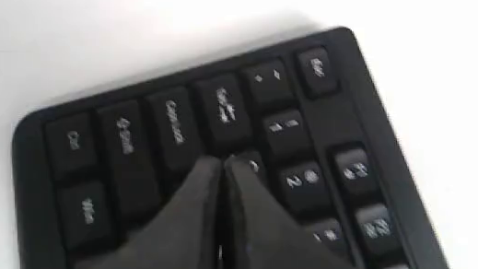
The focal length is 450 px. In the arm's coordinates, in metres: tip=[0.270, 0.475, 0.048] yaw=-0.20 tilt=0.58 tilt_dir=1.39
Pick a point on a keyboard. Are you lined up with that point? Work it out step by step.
Keyboard: at (294, 107)
Spot straight below the gripper: (218, 206)
Gap right in the image ≈ 0.027 m
Gap up in the image ≈ 0.037 m
Image right, in the arm's axes = (cos(yaw), sin(yaw)) = (cos(-0.20), sin(-0.20)) = (0.980, -0.199)
Image up, in the arm's axes = (-sin(yaw), cos(yaw)) = (0.199, 0.980)
Move = gap right × image right + gap up × image up = 0.027 × (0.980, -0.199) + 0.037 × (0.199, 0.980) = (0.034, 0.031) m
Target = tip + move = (0.270, 0.475) + (0.034, 0.031) = (0.304, 0.506) m
Length of the move = √(0.034² + 0.031²) = 0.046 m
Lined up (within 0.02 m)? 0.046 ≥ 0.02, so no
